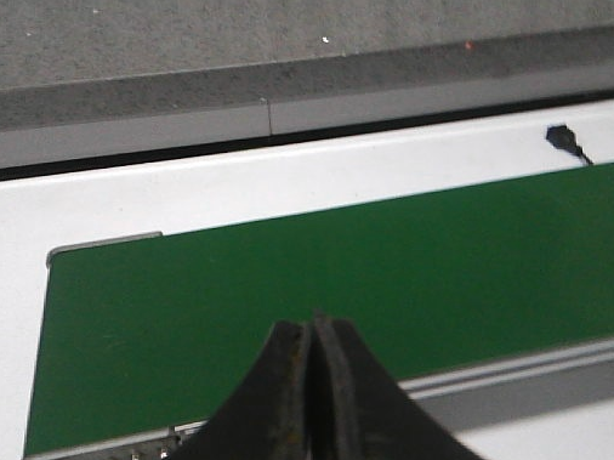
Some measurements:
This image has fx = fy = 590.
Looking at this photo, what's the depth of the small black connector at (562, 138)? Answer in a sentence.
That's 59.6 cm.
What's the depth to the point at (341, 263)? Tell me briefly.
Approximately 40.5 cm.
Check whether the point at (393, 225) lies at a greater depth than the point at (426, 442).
yes
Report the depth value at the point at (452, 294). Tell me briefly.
38.2 cm or so.
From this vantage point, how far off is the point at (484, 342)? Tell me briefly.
Somewhere near 35.4 cm.
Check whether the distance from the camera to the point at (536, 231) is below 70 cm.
yes
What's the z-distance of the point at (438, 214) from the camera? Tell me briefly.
43.7 cm from the camera.
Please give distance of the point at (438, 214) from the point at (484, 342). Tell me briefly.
Looks like 11.5 cm.
